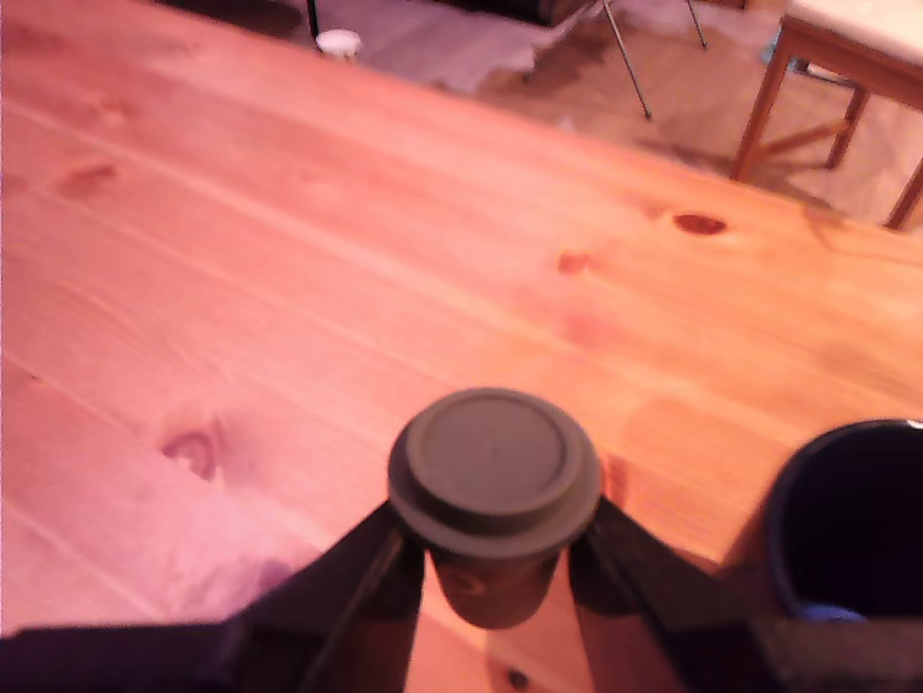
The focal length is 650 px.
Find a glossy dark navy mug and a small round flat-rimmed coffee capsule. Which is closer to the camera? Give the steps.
Glossy dark navy mug: pixel (853, 521), depth ≈ 18.3 cm
Small round flat-rimmed coffee capsule: pixel (493, 469), depth ≈ 10.5 cm
Depths: 10.5 < 18.3
Closer to the camera: small round flat-rimmed coffee capsule
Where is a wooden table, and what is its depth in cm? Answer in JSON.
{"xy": [287, 262], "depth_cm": 34.5}
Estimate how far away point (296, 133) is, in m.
0.433
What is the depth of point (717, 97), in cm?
204.3
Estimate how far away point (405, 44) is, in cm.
228.2
